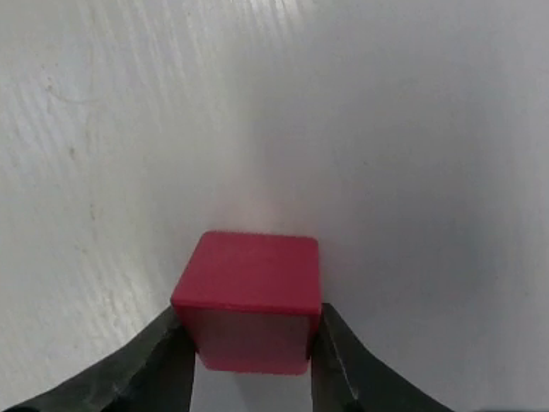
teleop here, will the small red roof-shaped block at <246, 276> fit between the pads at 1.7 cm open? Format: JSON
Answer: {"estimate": false}
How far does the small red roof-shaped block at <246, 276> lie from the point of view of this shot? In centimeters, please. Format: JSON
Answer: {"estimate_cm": 12.8}
